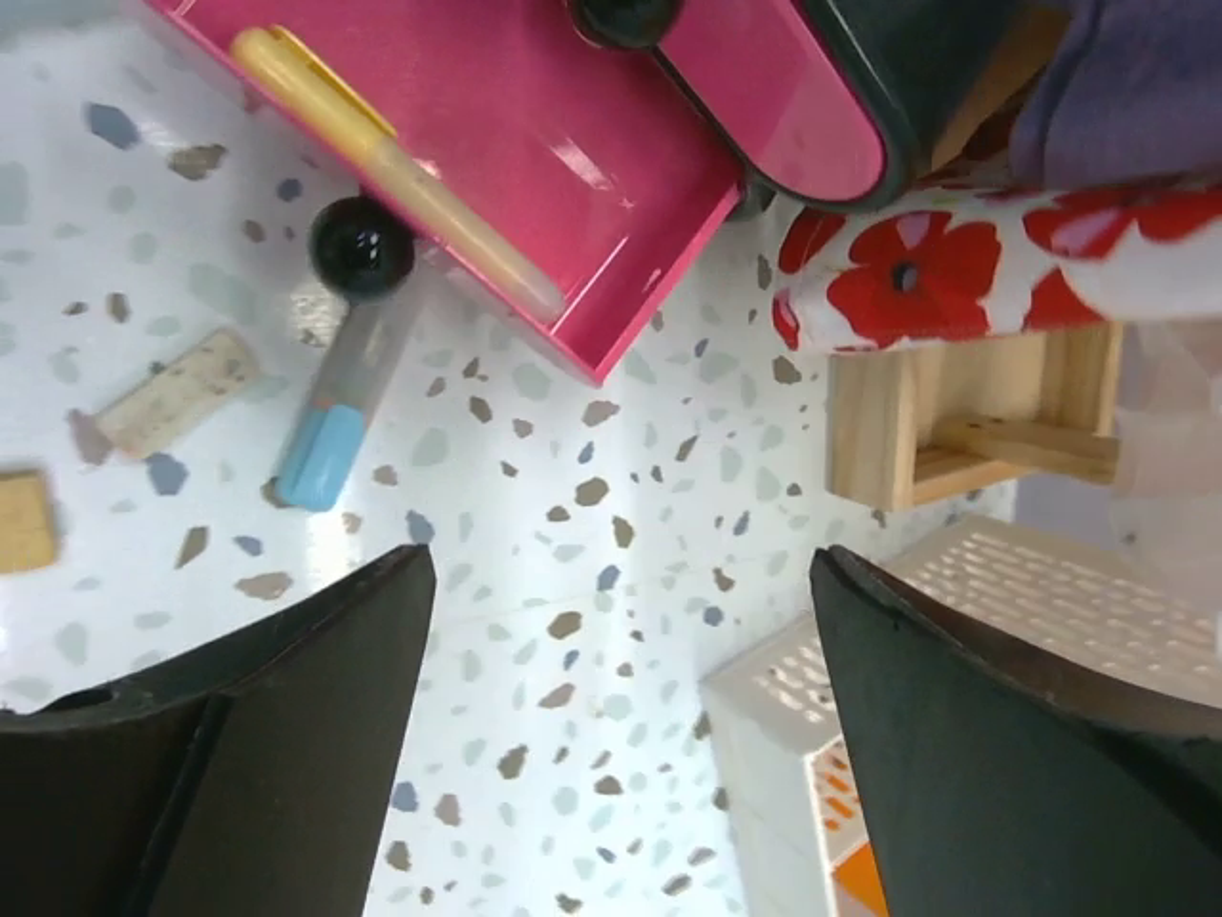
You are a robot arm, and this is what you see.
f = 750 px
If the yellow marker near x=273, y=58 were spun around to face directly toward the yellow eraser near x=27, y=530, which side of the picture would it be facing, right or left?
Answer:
Left.
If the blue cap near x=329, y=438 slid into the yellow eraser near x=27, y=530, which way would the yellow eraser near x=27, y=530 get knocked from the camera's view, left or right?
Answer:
Left.
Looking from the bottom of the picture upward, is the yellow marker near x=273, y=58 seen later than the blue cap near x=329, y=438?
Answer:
Yes.
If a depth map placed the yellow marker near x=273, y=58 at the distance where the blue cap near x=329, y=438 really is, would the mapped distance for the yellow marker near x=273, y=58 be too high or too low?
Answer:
Too high.
